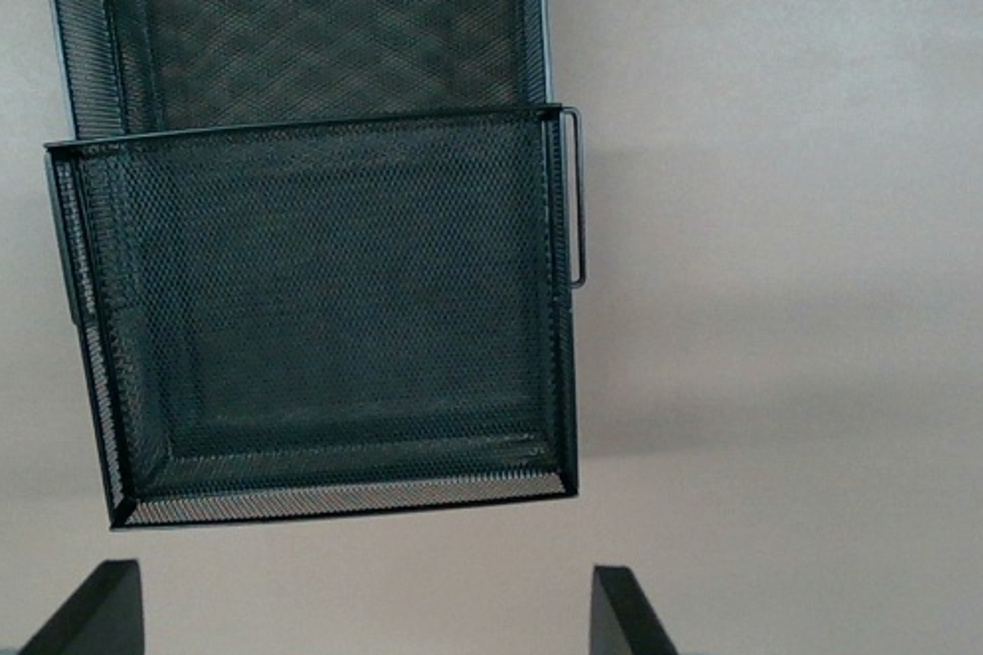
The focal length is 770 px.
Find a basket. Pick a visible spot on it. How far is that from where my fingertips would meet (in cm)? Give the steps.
Where the fingertips would meet: pixel (373, 584), depth ≈ 16.4 cm
Basket: pixel (311, 185), depth ≈ 51.3 cm
Ahead = object depth - fingertip depth = 51.3 - 16.4 = 34.9 cm
Right of the fingertips ≈ -6.5 cm
Down from the fingertips ≈ -14.0 cm
Straight-line distance = √(ahead² + right² + down²) = √(34.9² + (-6.5)² + (-14.0)²) = 38.2 cm
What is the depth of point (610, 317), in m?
0.533
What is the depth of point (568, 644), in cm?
58.0
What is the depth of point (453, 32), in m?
0.497
